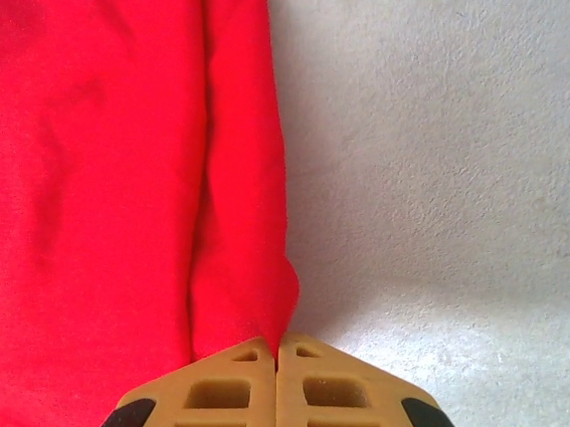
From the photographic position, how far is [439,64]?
95 mm

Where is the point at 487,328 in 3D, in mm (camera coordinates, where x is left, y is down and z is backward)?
(-52, 30, -104)

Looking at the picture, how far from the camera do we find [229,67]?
4.15 inches

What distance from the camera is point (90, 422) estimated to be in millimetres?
130

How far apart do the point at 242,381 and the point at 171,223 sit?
59mm

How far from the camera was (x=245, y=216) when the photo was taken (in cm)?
10.4

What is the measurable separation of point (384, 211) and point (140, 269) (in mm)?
75

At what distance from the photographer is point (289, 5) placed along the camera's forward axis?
104 millimetres

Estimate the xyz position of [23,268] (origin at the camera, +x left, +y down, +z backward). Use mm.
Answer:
(90, 19, -133)

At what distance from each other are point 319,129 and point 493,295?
6.2 centimetres

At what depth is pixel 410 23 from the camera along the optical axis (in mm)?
95

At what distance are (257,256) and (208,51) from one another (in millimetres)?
58

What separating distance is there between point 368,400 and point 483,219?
56 millimetres

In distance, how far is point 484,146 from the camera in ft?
0.31

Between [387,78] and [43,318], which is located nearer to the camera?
[387,78]

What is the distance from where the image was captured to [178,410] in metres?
0.06

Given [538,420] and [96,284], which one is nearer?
[538,420]

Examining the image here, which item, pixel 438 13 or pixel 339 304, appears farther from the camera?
pixel 339 304

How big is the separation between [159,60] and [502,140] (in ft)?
0.30

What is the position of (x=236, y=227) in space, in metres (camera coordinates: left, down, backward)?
(0.013, 0.004, -0.105)

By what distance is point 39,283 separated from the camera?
133 mm
